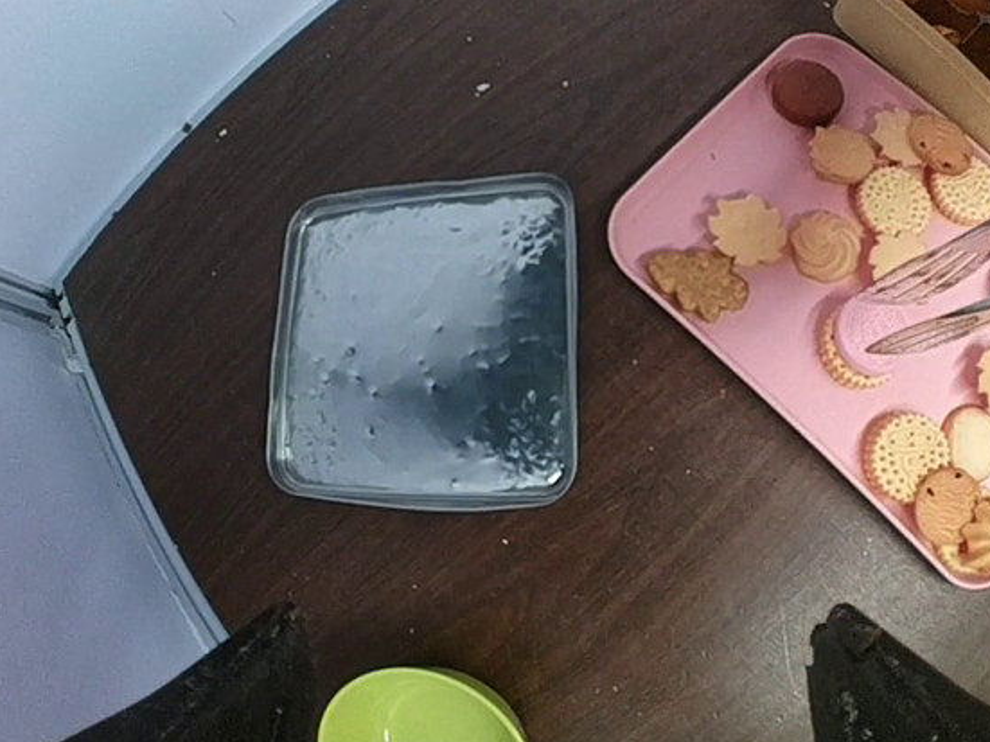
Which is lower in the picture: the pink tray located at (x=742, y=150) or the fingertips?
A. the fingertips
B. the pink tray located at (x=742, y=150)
A.

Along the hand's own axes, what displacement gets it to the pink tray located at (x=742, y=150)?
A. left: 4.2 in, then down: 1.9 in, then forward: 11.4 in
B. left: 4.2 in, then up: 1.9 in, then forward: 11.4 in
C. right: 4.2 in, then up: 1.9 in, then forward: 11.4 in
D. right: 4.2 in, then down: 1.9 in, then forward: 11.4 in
C.

